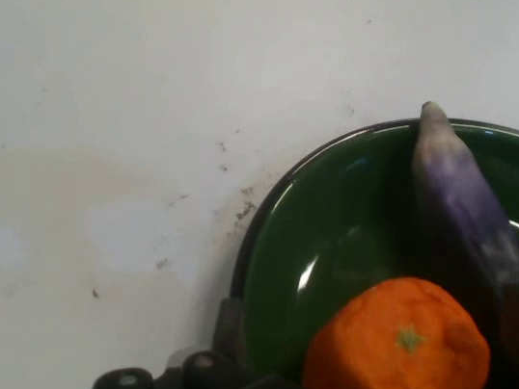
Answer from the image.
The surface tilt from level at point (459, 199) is 21 deg.
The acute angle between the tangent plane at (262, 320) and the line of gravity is 38 deg.
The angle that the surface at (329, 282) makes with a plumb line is 86 deg.
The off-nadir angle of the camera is 37 deg.
